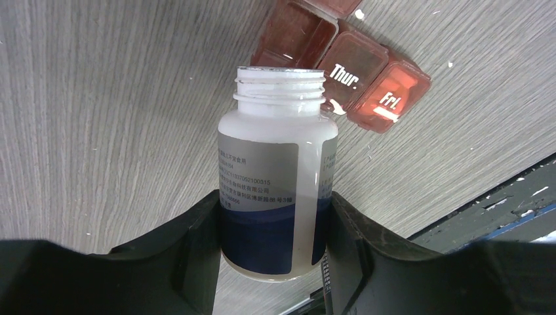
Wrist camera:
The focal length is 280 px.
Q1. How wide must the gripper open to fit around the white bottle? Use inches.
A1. About 1.8 in.

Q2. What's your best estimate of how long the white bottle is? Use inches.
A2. My estimate is 3.3 in.

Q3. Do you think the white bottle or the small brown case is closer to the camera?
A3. The white bottle.

